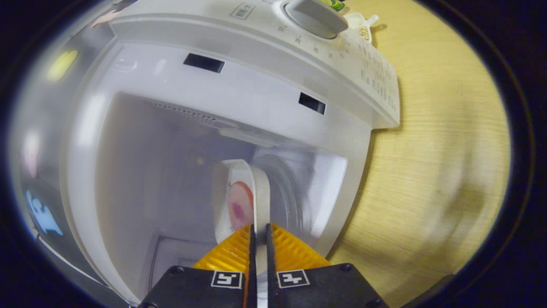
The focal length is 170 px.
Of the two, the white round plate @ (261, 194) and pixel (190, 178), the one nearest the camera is the white round plate @ (261, 194).
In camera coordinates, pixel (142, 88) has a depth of 7.2 centimeters.
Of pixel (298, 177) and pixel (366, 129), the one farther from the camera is pixel (298, 177).
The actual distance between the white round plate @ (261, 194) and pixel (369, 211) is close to 11.1 centimeters.
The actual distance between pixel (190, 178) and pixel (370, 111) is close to 36.9 centimeters.
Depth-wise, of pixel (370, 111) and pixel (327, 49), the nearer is pixel (327, 49).
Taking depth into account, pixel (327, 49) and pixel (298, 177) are 15.5 centimeters apart.
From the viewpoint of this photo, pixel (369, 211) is 14.1 centimeters away.
